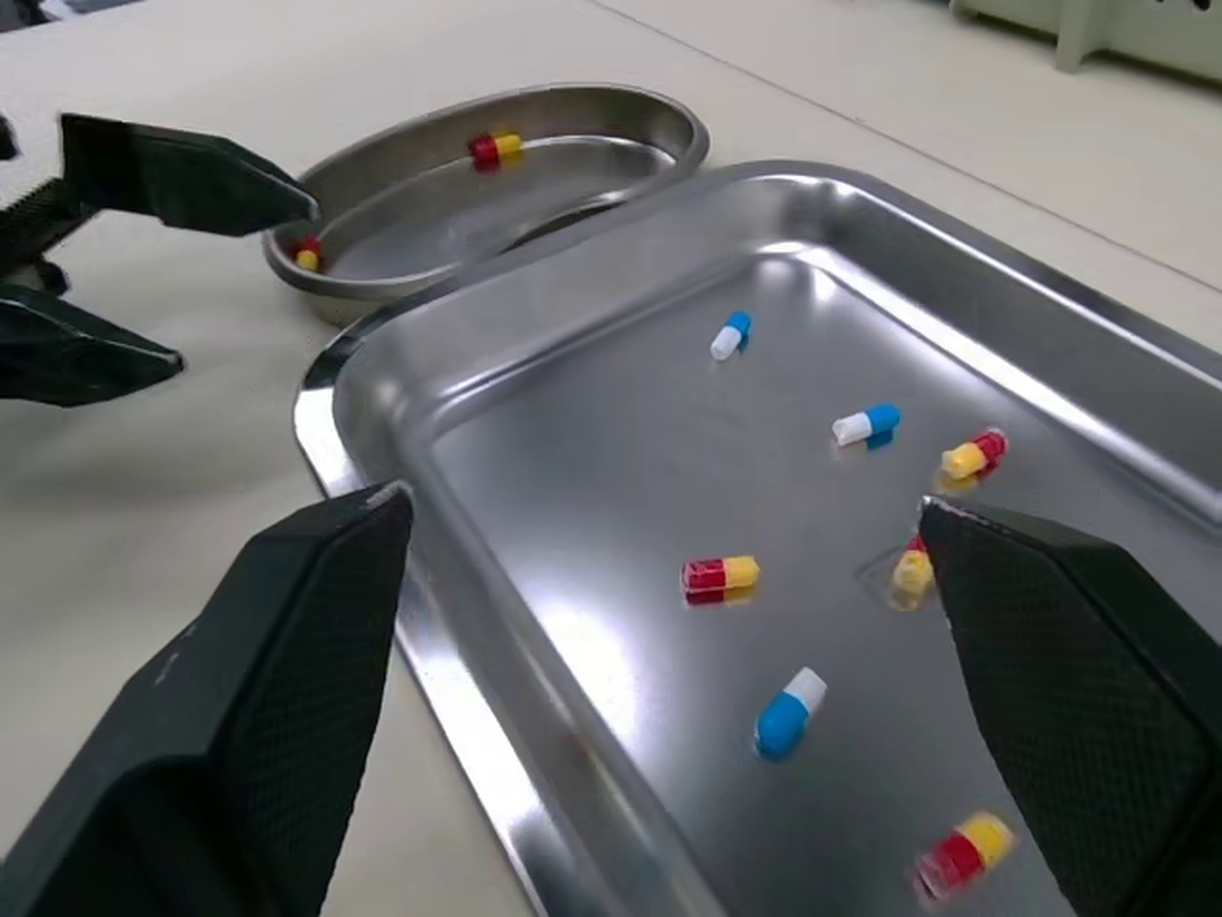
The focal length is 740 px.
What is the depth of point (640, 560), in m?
0.19
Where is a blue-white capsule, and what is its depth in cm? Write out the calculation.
Position in the image: (881, 419)
Edges: (833, 434), (898, 413)
Size in the image = sqrt((898 - 833)^2 + (434 - 413)^2) = 68 px
Actual size: about 2.0 cm
Distance from the camera = focal length * actual size / size in the image = 740 * 2.0 / 68 = 21.8 cm
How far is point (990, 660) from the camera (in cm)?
8.5
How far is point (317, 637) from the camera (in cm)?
6.9
